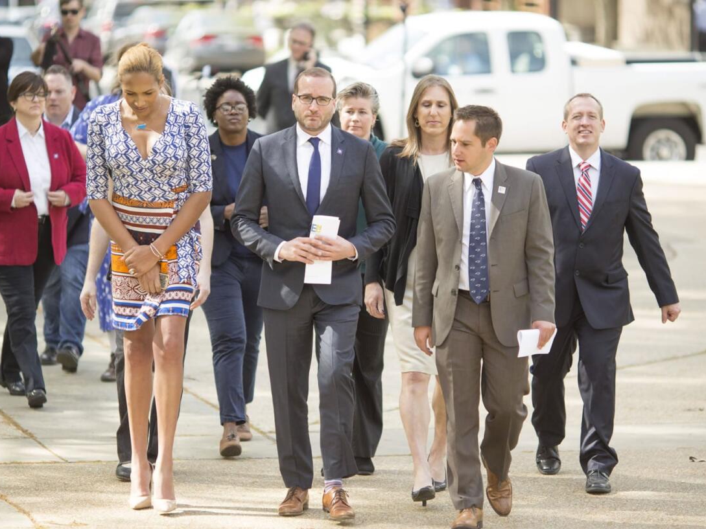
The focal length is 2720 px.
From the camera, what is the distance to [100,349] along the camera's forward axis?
67.8 ft

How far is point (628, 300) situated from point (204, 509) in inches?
107

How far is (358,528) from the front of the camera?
1230 cm

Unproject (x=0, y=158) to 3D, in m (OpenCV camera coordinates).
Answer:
(-2.20, -0.66, 16.96)

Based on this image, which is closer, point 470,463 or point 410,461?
point 470,463

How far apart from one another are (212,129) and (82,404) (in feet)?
66.6

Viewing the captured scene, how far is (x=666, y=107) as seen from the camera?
3937 cm

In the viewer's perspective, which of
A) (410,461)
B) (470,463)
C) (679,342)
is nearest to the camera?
(470,463)

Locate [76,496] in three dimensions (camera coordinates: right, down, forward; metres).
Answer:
(-1.32, 1.11, 13.02)

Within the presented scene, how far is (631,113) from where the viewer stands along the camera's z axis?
39.1 meters

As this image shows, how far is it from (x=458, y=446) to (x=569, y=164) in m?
2.39

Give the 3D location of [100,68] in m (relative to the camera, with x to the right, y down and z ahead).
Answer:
(-2.47, -1.92, 26.60)

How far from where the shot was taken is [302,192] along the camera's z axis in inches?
502

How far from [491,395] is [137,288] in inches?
67.3

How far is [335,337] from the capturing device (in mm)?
12656

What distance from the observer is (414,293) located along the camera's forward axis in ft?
41.8

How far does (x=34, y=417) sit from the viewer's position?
1635 centimetres

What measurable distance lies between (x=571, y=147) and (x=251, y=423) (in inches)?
131

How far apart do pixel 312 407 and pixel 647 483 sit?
413 centimetres

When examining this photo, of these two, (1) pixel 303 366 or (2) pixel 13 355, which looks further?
(2) pixel 13 355

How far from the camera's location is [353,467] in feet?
41.7

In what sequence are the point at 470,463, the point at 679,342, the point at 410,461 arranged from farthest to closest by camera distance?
the point at 679,342 → the point at 410,461 → the point at 470,463

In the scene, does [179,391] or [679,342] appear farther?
[679,342]
